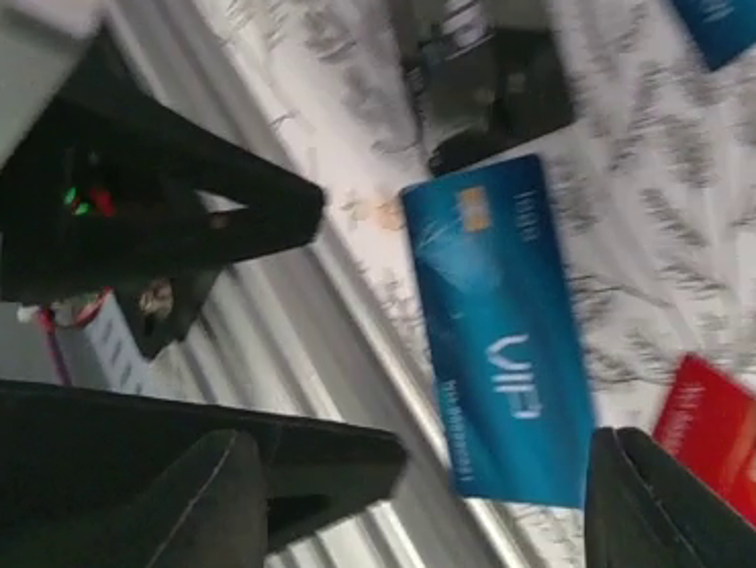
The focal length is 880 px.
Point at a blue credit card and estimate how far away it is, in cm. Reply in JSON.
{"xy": [483, 238], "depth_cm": 22.5}
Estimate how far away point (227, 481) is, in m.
0.082
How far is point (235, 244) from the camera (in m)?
0.209
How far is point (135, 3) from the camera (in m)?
0.350
